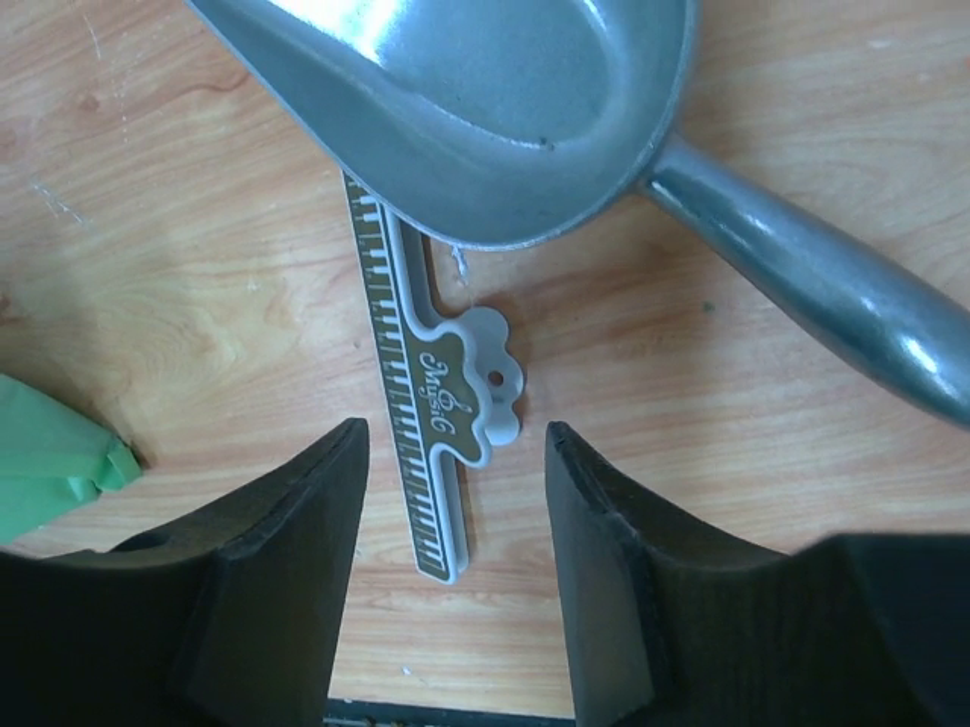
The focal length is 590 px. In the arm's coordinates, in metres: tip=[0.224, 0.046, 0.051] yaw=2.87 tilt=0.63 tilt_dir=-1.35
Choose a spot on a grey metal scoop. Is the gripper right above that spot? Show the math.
Grey metal scoop: pixel (496, 120)
Going straight down, the gripper lands at: (480, 408)
Offset right in the picture ≈ -0.002 m
Offset up in the picture ≈ 0.076 m
Picture right, in the arm's axes = (cos(yaw), sin(yaw)) = (cos(2.87), sin(2.87)) = (-0.963, 0.268)
Picture up, in the arm's axes = (-sin(yaw), cos(yaw)) = (-0.268, -0.963)
Move = offset right × picture right + offset up × picture up = -0.002 × (-0.963, 0.268) + 0.076 × (-0.268, -0.963) = (-0.018, -0.074) m
New position = tip + move = (0.224, 0.046) + (-0.018, -0.074) = (0.206, -0.028) m
Length of the move = √((-0.018)² + (-0.074)²) = 0.076 m
Lined up (within 0.02 m)? 0.076 ≥ 0.02, so no
